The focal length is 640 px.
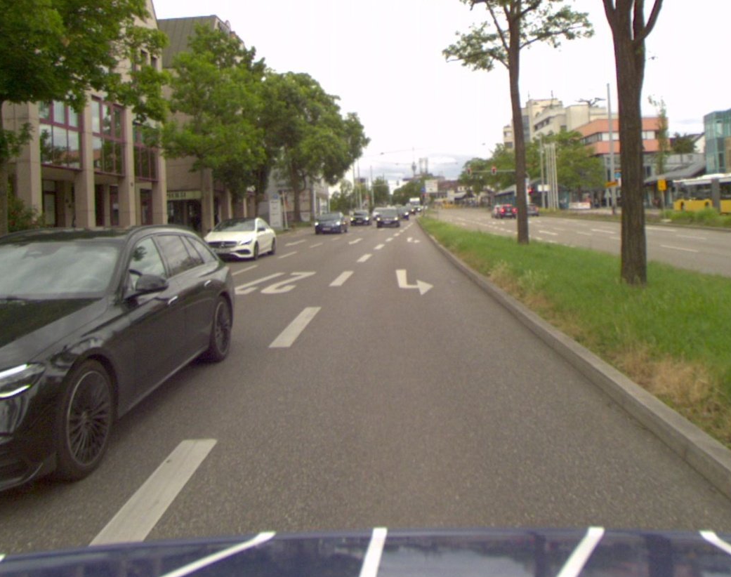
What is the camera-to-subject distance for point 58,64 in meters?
16.8

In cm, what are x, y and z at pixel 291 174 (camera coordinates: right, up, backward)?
(-779, 1205, -6627)

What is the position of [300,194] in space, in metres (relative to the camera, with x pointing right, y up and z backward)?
(-6.48, 9.42, -62.51)

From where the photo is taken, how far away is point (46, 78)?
1608 centimetres

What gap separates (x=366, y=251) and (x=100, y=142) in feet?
42.5

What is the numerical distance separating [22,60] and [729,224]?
29947 millimetres

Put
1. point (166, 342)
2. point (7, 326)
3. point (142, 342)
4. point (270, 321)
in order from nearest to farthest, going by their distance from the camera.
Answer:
1. point (7, 326)
2. point (142, 342)
3. point (166, 342)
4. point (270, 321)

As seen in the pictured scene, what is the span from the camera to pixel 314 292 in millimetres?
13368

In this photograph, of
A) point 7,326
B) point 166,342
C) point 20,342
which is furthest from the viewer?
point 166,342

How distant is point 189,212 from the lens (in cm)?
4542

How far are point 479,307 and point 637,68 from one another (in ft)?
14.8

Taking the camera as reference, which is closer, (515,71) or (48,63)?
(48,63)

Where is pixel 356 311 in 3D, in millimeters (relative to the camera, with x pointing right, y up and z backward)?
(-154, -344, -10687)

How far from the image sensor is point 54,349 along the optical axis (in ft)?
13.3

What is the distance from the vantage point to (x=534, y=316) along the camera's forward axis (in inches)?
347

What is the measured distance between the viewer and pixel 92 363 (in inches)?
169

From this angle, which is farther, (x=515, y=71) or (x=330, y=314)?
(x=515, y=71)

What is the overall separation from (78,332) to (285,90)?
41.8m

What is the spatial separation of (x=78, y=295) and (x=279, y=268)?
502 inches

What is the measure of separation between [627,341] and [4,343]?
5.15 metres

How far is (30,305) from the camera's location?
19.5ft

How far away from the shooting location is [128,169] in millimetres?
29891

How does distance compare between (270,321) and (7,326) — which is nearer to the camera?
(7,326)
